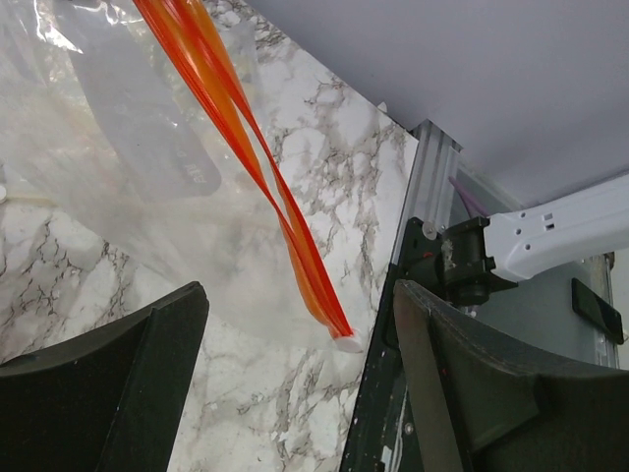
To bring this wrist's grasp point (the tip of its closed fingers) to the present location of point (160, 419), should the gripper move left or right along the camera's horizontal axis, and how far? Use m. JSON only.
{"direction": "left", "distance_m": 0.035}

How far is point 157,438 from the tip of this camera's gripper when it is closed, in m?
0.068

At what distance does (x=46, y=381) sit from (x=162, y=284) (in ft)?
1.051

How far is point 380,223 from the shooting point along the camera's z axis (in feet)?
1.775

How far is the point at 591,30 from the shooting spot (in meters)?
0.478

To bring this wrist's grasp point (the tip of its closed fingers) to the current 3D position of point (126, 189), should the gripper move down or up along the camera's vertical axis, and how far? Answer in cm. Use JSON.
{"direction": "up", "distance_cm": 6.9}

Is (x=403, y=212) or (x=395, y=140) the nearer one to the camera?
(x=403, y=212)

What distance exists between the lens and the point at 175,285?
1.211 ft

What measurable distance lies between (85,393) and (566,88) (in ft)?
2.192

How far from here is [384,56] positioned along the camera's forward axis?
1.938 ft

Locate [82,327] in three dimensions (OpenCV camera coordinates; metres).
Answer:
(-0.197, 0.072, 0.318)

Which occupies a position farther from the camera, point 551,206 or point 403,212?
point 403,212

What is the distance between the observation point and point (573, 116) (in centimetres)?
57.7

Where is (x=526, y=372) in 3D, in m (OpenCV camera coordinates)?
(0.034, 0.021, 0.062)

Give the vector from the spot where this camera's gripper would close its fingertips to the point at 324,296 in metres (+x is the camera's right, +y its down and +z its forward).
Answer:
(0.010, 0.007, 0.029)

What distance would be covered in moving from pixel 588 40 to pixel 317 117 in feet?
1.179

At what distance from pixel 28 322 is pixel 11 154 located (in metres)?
0.146

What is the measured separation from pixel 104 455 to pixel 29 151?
358 millimetres

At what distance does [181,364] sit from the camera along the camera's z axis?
119 millimetres

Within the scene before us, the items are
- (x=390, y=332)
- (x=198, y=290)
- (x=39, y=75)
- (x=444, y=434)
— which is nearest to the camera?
(x=444, y=434)

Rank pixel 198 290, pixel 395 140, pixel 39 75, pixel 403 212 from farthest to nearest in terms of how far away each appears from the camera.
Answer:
pixel 395 140 > pixel 403 212 > pixel 39 75 > pixel 198 290

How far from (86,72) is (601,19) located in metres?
0.592

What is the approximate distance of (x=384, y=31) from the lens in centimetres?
55.8

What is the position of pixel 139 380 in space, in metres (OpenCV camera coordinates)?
(-0.043, 0.033, 0.091)

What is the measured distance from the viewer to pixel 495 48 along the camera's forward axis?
1.746ft

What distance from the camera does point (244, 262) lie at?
41.4 cm

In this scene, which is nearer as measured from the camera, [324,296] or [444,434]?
[444,434]
